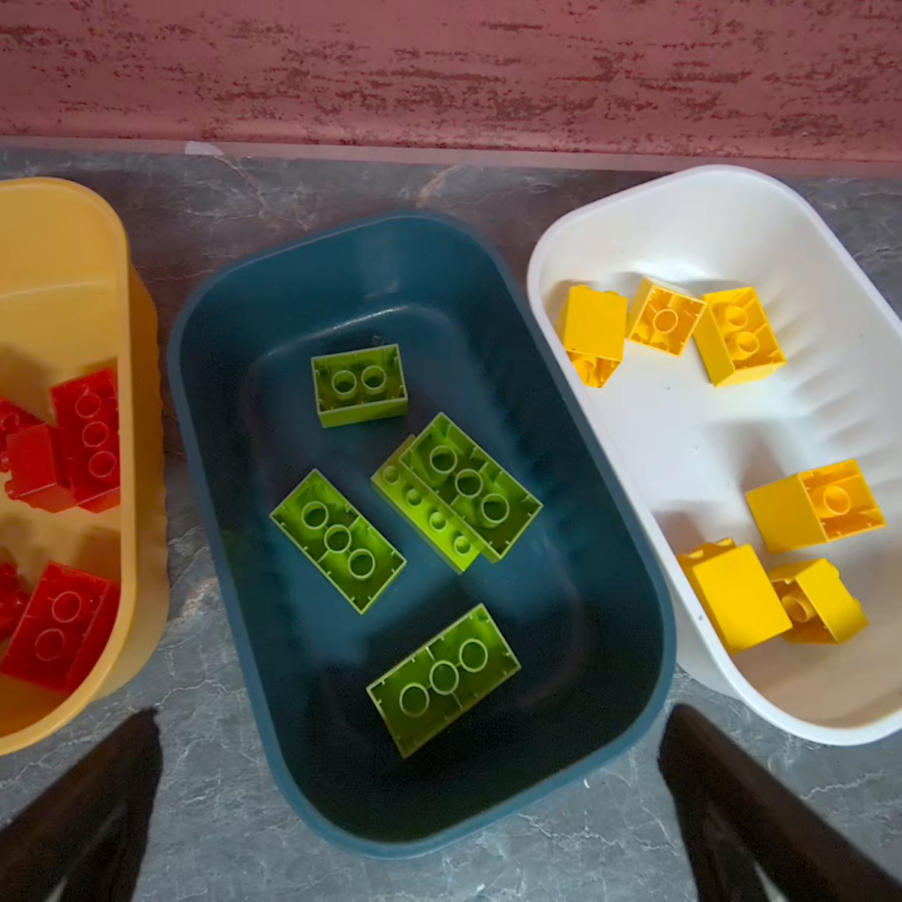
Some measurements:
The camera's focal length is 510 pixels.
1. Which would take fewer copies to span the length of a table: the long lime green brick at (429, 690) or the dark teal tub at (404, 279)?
the dark teal tub
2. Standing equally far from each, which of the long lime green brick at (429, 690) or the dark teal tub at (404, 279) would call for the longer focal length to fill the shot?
the long lime green brick
